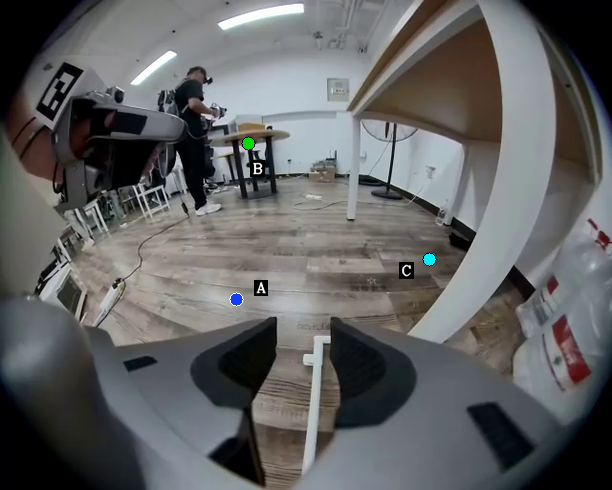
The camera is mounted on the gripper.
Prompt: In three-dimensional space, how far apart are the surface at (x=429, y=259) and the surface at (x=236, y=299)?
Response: 0.89m

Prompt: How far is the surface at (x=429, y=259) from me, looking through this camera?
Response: 0.60m

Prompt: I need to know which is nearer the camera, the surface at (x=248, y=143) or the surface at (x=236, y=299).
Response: the surface at (x=236, y=299)

